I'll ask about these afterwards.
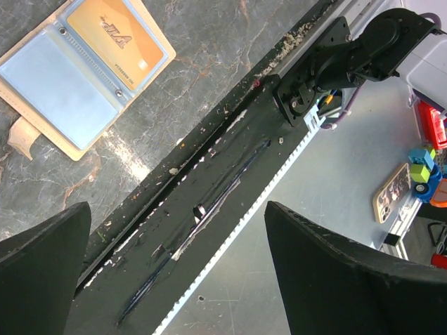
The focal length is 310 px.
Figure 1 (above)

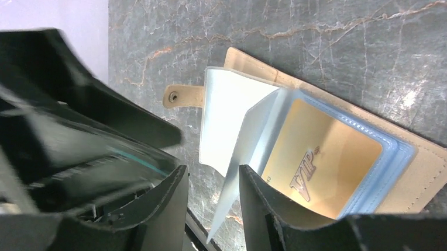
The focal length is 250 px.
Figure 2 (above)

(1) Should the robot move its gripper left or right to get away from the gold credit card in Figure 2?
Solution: Left.
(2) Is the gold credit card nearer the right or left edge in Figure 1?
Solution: Left.
